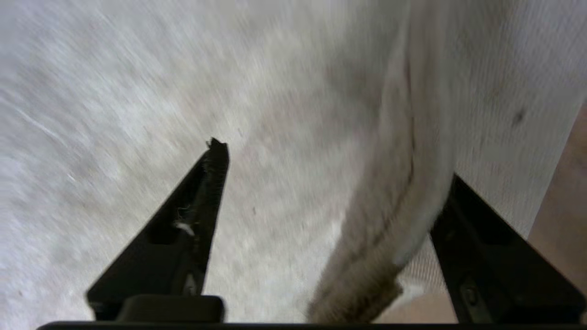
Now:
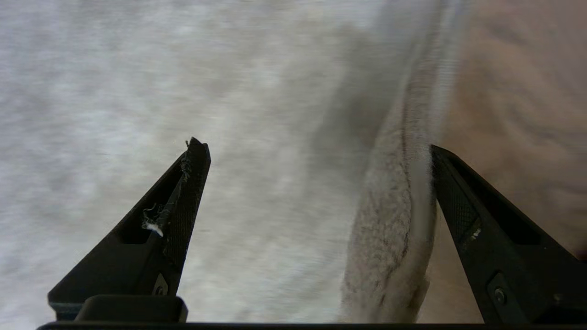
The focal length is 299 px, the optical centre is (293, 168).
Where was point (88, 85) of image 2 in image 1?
[89, 47]
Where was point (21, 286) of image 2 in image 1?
[75, 273]
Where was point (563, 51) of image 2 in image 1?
out of view
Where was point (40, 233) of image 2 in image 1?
[79, 223]
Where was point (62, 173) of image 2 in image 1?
[84, 158]
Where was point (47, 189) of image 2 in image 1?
[74, 177]
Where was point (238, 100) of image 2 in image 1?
[278, 44]
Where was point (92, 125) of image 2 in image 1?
[104, 99]
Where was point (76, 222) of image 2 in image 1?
[112, 209]
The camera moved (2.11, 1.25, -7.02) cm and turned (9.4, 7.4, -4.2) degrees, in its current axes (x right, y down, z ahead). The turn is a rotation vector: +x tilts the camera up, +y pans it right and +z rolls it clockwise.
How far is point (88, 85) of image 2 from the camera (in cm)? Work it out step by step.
In image 1: (89, 47)
Lens distortion: small
With the camera's turn undone = (89, 47) rotated by (-9.4, -7.4, 4.2) degrees = (50, 76)
Disparity in x = 50 - 88 = -38 px
Pixels from centre = 50 - 293 = -243 px
Depth = (focal length · move right - pixels from centre · move ahead) / disparity = (299 · 2.11 - (-243) · (-7.02)) / (-38) = (630.89 - 1705.86) / (-38) = -1074.97 / (-38) = 28.3 cm
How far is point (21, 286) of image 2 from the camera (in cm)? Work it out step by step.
In image 1: (75, 273)
Lens distortion: small
With the camera's turn undone = (75, 273) rotated by (-9.4, -7.4, 4.2) degrees = (-23, 327)
Disparity in x = -23 - 21 = -44 px
Pixels from centre = -23 - 293 = -316 px
Depth = (focal length · move right - pixels from centre · move ahead) / disparity = (299 · 2.11 - (-316) · (-7.02)) / (-44) = (630.89 - 2218.32) / (-44) = -1587.43 / (-44) = 36.1 cm
